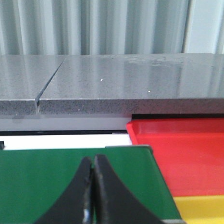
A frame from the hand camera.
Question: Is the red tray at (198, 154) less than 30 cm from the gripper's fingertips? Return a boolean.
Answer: false

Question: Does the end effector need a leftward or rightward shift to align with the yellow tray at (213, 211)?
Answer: right

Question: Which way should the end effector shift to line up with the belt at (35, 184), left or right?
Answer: left

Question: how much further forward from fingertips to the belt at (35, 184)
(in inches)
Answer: 6.2 in

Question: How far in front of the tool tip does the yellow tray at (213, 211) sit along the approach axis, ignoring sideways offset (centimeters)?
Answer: 16.0 cm

